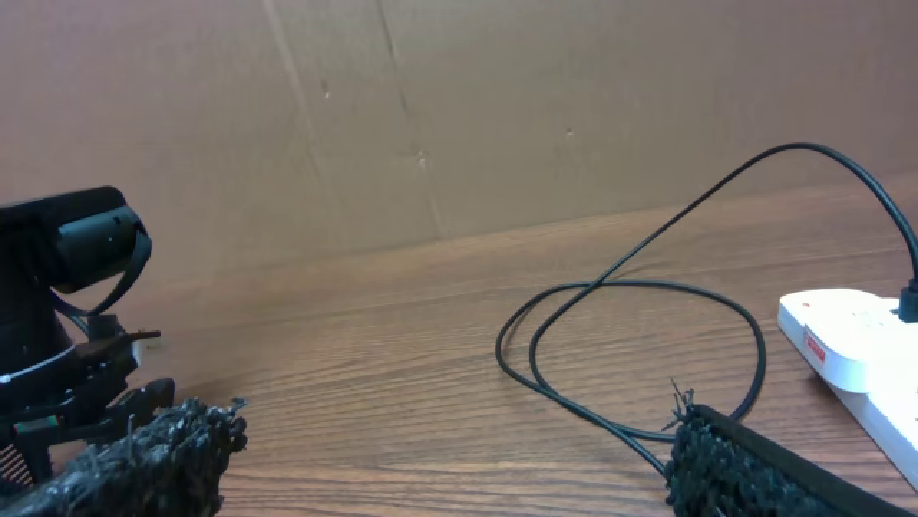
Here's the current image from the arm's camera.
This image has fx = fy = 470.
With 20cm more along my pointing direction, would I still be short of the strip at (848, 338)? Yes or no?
No.
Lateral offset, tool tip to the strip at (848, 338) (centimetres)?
22.4cm right.
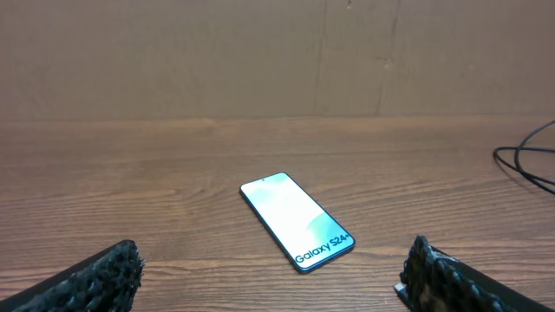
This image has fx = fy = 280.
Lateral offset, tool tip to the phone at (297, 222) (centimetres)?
2.3cm right.
